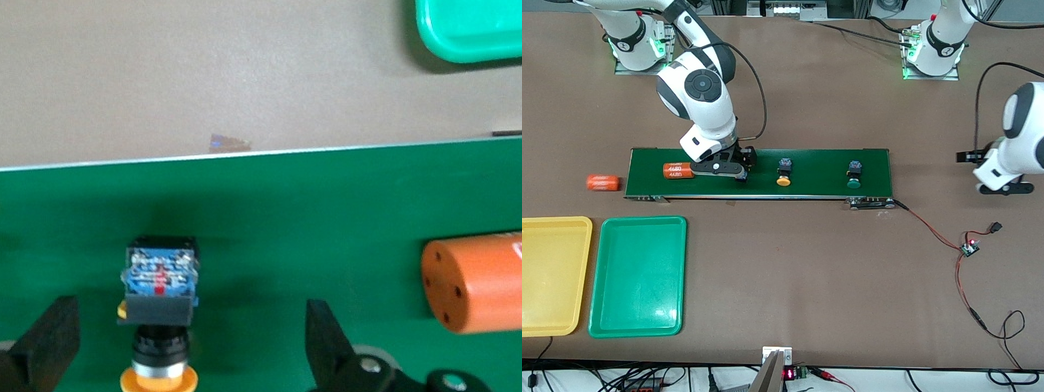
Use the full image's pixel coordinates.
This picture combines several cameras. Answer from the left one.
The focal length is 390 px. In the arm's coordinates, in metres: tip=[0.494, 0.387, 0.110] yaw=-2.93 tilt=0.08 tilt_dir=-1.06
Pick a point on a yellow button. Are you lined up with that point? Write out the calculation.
Yellow button: pixel (157, 327)
Where the gripper would land: (198, 292)
Gap right in the image ≈ -0.020 m
Gap up in the image ≈ -0.018 m
Image right, in the arm's axes = (cos(yaw), sin(yaw)) = (cos(-2.93), sin(-2.93)) = (-0.978, -0.210)
Image up, in the arm's axes = (-sin(yaw), cos(yaw)) = (0.210, -0.978)
Move = gap right × image right + gap up × image up = -0.020 × (-0.978, -0.210) + (-0.018) × (0.210, -0.978) = (0.016, 0.022) m
New position = tip + move = (0.494, 0.387) + (0.016, 0.022) = (0.510, 0.409) m
Distance to move = √(0.016² + 0.022²) = 0.027 m
Lined up (within 0.02 m)? 0.027 ≥ 0.02, so no
